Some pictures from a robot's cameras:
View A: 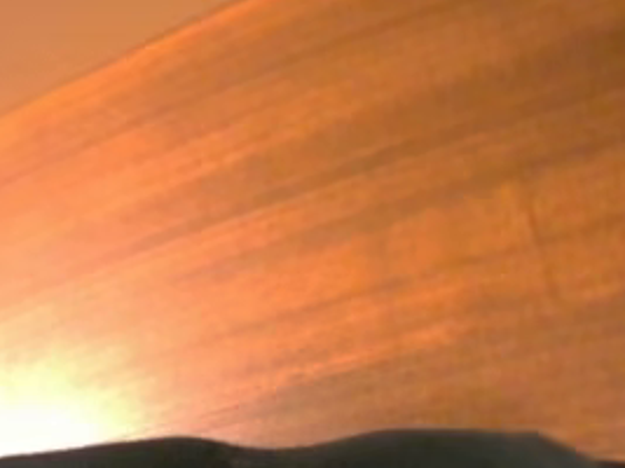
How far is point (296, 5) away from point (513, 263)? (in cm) 32.0 centimeters.
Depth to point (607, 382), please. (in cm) 49.1 centimeters.
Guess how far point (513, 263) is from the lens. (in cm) 54.0 centimeters.
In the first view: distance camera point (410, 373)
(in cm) 53.1 centimeters.
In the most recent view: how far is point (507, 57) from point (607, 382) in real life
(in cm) 25.7 centimeters.
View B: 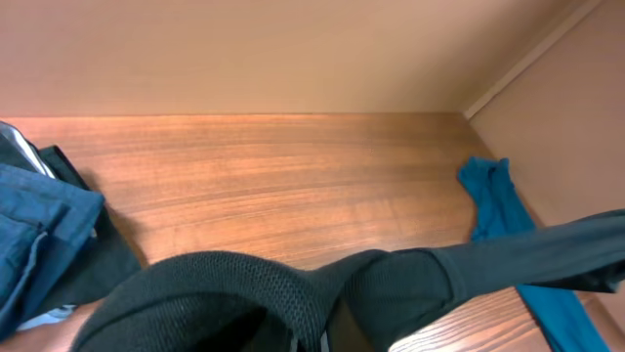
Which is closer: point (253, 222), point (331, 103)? Point (253, 222).
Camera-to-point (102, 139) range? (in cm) 63.3 centimeters.
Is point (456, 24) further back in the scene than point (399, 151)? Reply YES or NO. NO.
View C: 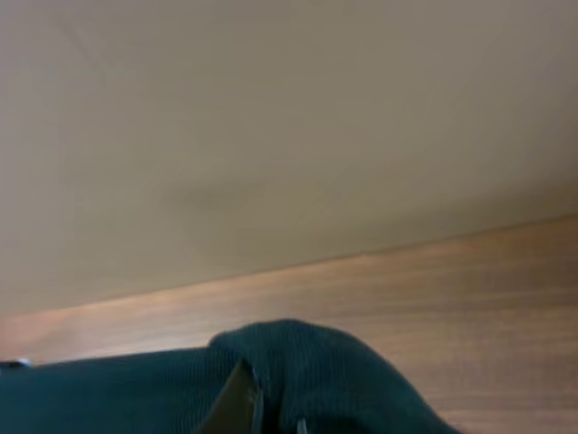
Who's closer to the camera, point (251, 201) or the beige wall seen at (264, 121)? The beige wall seen at (264, 121).
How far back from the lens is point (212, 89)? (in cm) 38.7 centimeters.
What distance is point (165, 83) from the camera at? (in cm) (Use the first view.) 72.0 centimeters.
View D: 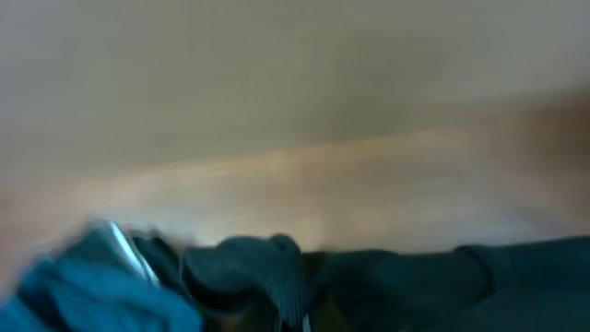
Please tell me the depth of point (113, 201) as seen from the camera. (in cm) 54.5 centimeters.
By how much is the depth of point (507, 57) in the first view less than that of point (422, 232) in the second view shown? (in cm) 13.4 centimeters.
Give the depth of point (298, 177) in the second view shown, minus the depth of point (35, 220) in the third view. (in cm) 17.7 centimeters.
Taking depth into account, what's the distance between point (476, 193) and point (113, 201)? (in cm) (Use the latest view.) 66.8 centimeters.
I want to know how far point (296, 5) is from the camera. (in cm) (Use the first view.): 70.5 centimeters.
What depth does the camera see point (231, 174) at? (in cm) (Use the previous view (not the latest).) 48.2 centimeters.
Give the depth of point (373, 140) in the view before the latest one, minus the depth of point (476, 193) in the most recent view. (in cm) -10.9 centimeters.
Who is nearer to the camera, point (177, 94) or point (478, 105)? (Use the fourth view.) Point (177, 94).
